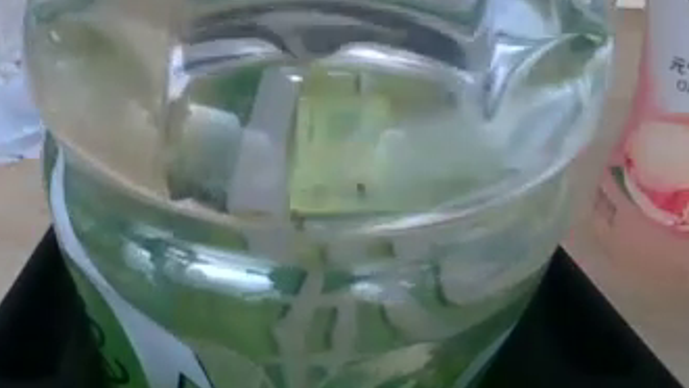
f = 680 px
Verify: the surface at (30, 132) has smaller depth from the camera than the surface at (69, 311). No.
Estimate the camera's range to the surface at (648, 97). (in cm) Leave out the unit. 27.6
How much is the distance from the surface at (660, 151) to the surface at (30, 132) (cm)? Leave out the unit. 33.8
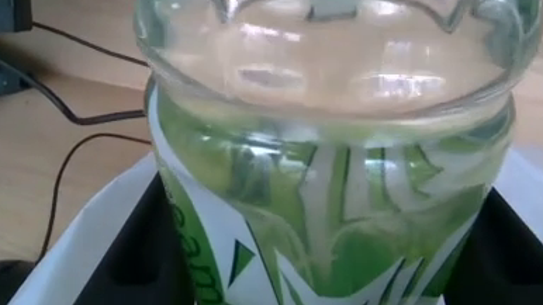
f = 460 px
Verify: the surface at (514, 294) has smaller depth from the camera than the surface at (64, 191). Yes.
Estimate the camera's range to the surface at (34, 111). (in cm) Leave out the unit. 40.9
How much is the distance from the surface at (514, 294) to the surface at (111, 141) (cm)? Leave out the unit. 33.8
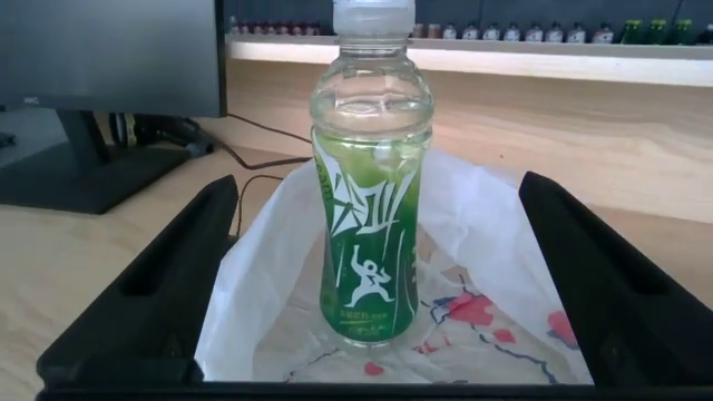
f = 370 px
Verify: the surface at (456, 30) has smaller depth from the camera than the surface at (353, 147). No.
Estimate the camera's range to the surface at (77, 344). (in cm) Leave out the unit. 6.1
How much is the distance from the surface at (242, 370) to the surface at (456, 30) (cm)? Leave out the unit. 170.8
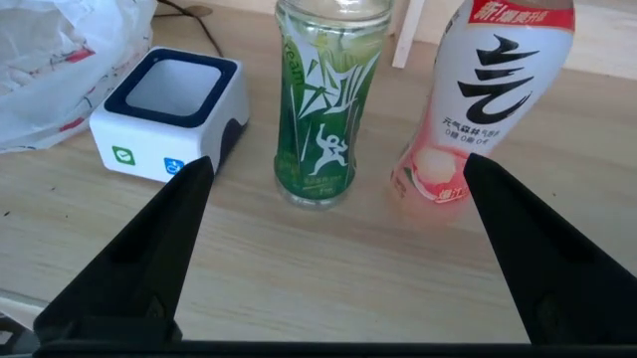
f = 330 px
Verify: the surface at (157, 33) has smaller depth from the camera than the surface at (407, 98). No.
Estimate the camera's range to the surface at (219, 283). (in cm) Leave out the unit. 23.4
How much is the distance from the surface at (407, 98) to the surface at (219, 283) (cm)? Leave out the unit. 30.7
